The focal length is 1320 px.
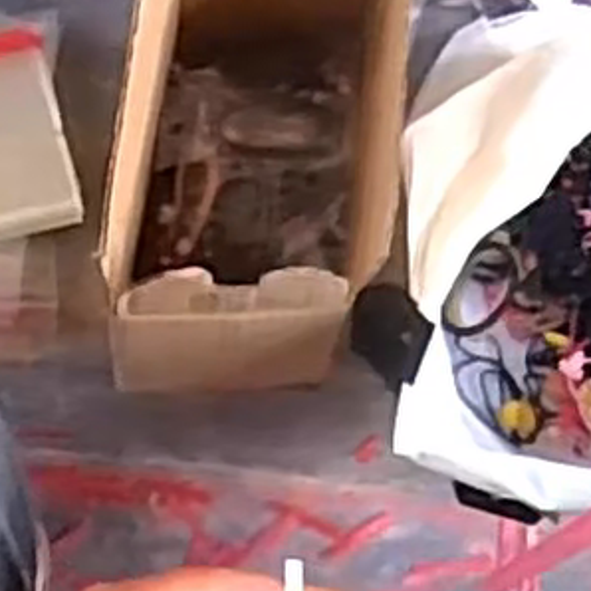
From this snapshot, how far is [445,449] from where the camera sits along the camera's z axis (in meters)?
0.571

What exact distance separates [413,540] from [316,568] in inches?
2.56

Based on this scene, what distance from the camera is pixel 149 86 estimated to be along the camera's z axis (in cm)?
56.7

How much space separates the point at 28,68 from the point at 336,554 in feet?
1.209

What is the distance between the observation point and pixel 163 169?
0.668m

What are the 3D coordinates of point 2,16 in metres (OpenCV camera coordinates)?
(-0.167, -0.159, 0.739)

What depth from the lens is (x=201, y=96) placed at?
2.146 feet

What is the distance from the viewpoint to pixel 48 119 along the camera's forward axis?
719 mm

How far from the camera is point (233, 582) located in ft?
1.294

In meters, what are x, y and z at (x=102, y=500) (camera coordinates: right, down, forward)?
(-0.124, 0.131, 0.850)

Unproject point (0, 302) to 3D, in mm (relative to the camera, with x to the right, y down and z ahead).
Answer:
(-156, 4, 692)

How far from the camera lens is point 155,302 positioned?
54.3cm

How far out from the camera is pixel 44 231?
70.2cm

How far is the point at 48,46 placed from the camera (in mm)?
732
